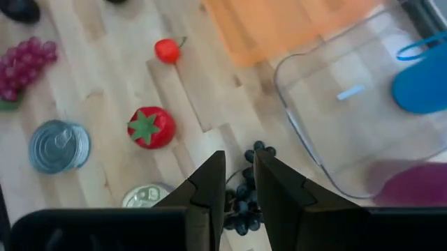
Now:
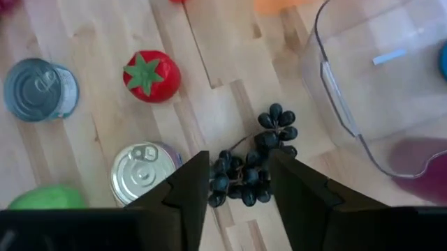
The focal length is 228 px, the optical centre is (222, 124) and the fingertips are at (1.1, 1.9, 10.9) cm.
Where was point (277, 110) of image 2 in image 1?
[260, 147]
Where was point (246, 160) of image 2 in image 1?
[237, 193]
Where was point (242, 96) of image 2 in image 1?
[230, 137]
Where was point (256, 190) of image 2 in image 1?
[247, 220]
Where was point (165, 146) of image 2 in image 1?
[165, 186]
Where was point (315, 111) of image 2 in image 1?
[293, 144]
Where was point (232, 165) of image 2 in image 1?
[226, 198]
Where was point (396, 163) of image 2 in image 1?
[369, 184]
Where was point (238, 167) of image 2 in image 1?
[231, 200]
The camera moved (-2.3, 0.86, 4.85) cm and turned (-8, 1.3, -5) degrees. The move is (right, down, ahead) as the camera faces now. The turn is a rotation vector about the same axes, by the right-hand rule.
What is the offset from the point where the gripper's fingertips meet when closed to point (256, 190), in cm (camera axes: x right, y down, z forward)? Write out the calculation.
Same point in image 1: (247, 220)
Lens distortion: small
With the camera's turn undone = (247, 220) rotated by (8, -1.3, 5) degrees = (234, 186)
Disparity in x = 234 - 256 = -22 px
Pixels from centre = 234 - 222 = 12 px
Depth = (focal length × move right - pixels from centre × move ahead) / disparity = (228 × (-2.3) - 12 × 4.85) / (-22) = (-524.4 - 58.2) / (-22) = -582.6 / (-22) = 26.5 cm
Right of the camera = (x - centre x) × depth / focal length = (256 - 222) × 26.5 / 228 = 4.0 cm
Down from the camera = (y - centre y) × depth / focal length = (190 - 124) × 26.5 / 228 = 7.7 cm
From the fingertips = (right, down, depth) - fingertips = (4.0, 7.7, 26.5) - (1.1, 1.9, 10.9) = (2.9, 5.8, 15.6) cm
Between the fingers? no
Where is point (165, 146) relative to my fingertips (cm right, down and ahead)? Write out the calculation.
Same point in image 1: (165, 186)
Lens distortion: small
With the camera's turn undone = (165, 186) rotated by (8, -1.3, 5) degrees = (157, 148)
Disparity in x = 157 - 165 = -8 px, too small to triangulate
Depth by eye ≈ 29.0 cm
Right of the camera = (x - centre x) × depth / focal length = (165 - 222) × 29.0 / 228 = -7.2 cm
Down from the camera = (y - centre y) × depth / focal length = (146 - 124) × 29.0 / 228 = 2.8 cm
From the fingertips = (right, down, depth) - fingertips = (-7.2, 2.8, 29.0) - (1.1, 1.9, 10.9) = (-8.3, 0.9, 18.1) cm
Between the fingers? no
